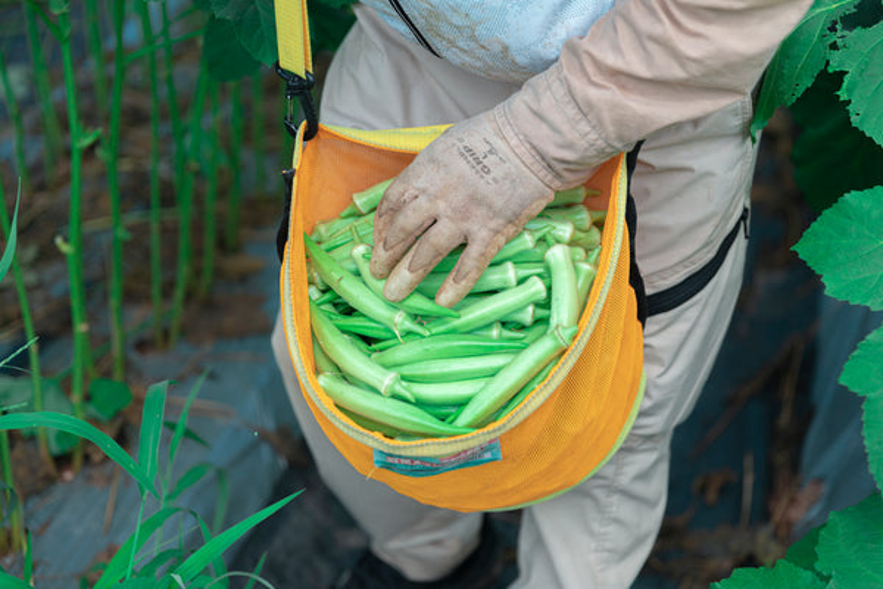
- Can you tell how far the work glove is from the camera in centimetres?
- 105.3 centimeters
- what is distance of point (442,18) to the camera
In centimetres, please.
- 107.1 centimeters
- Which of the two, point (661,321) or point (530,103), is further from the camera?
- point (661,321)
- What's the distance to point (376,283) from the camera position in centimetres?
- 110.6 centimeters
